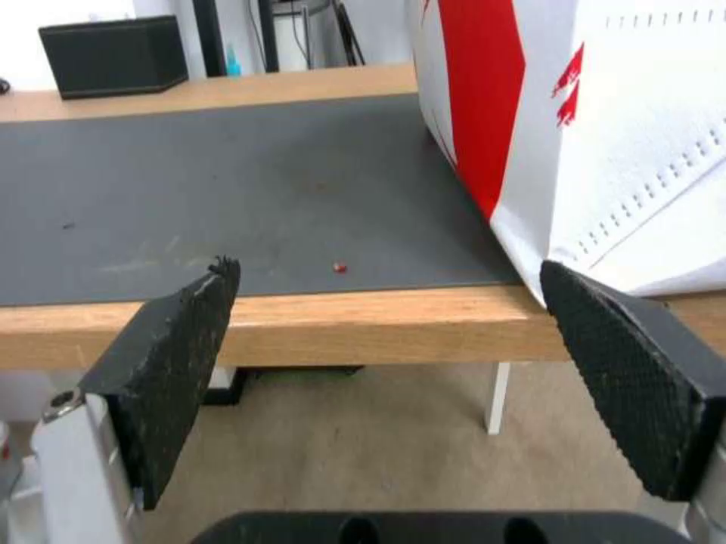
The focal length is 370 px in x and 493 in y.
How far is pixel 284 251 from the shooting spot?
26.1 cm

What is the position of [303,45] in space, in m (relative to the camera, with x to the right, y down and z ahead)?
(-0.299, -0.839, 1.816)

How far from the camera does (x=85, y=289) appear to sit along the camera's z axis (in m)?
0.245

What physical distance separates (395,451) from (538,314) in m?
0.894

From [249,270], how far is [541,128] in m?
0.186

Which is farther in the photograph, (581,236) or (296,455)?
(296,455)

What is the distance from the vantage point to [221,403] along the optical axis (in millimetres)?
1180

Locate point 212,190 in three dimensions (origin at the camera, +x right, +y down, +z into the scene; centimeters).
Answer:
(-14.1, -5.6, 34.3)

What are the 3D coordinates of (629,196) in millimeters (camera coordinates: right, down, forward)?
(130, -27, 179)

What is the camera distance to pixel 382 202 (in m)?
0.304

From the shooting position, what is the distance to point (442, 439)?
104.6 cm

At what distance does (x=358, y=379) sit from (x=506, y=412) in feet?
1.518

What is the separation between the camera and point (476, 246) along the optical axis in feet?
0.834

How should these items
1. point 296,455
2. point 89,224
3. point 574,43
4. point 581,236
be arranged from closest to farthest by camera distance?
point 574,43, point 581,236, point 89,224, point 296,455

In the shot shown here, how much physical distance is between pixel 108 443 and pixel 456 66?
21.3 cm

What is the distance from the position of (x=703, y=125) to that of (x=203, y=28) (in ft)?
3.234

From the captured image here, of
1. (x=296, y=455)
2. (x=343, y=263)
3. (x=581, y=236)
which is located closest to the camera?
(x=581, y=236)

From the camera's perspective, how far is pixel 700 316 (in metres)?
0.201

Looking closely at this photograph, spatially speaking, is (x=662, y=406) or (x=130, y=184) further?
(x=130, y=184)

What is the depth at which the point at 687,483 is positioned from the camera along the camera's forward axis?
73 millimetres

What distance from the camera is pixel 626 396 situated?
8.7cm

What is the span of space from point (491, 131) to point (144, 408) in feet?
0.609
